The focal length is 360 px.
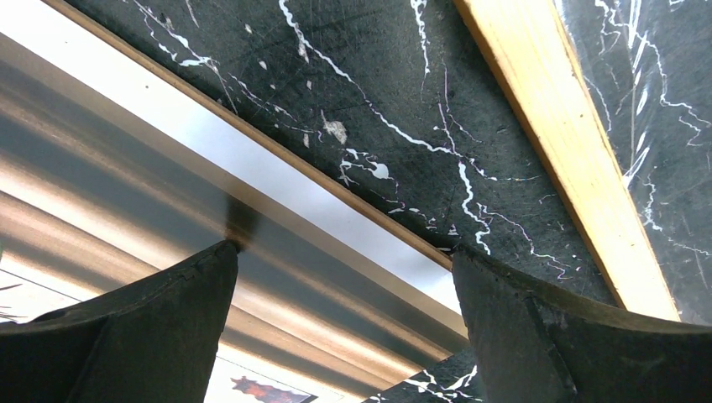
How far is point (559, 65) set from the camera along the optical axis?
8.8cm

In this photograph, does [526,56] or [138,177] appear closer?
[526,56]

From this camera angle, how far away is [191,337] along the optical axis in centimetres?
10.6

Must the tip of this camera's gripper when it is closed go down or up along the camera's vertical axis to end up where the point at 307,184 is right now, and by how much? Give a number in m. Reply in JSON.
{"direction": "up", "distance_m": 0.025}

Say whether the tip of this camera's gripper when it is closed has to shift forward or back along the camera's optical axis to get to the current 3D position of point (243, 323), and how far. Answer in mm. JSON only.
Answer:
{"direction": "forward", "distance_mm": 31}

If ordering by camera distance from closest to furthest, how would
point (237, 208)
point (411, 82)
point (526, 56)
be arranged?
point (526, 56), point (411, 82), point (237, 208)

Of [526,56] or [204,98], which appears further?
[204,98]

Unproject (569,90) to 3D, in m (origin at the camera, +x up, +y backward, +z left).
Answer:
(0.029, -0.092, -0.056)

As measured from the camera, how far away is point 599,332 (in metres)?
0.062

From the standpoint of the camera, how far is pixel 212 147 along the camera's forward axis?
121 mm

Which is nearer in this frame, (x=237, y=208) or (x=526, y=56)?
(x=526, y=56)

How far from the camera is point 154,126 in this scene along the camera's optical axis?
0.117m

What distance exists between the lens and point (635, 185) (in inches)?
5.22

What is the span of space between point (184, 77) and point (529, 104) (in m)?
0.101

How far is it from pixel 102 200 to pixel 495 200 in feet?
0.488

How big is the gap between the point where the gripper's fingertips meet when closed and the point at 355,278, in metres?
0.018

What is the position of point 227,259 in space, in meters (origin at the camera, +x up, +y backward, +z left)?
(-0.021, -0.138, 0.046)

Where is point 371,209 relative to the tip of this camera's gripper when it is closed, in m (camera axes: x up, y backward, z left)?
(0.016, 0.012, -0.011)

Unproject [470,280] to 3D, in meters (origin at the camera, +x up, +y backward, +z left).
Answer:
(-0.026, -0.128, -0.043)

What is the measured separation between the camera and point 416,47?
0.345 feet

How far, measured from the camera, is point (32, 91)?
111 mm

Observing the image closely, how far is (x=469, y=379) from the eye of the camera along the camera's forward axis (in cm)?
22.0

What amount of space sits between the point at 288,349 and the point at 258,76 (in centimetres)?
14.3

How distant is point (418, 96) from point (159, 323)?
0.097 meters

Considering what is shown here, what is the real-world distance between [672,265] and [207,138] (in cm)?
19.8

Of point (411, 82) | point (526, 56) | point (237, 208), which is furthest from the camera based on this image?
point (237, 208)

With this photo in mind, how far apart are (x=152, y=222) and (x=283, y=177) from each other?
58mm
